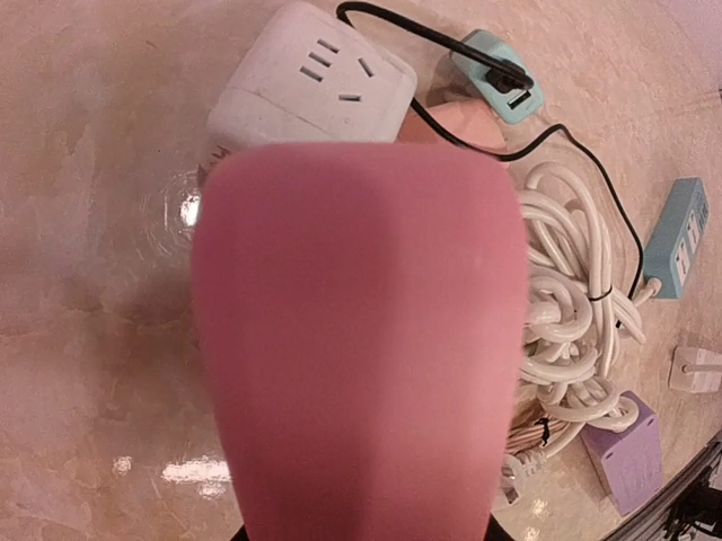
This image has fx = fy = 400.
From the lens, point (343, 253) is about 4.2 cm away.
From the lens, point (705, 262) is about 39.4 cm away.
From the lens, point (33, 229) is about 12.1 cm away.
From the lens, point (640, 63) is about 32.2 cm away.
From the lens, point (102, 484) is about 13.0 cm away.
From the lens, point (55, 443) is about 12.2 cm away.
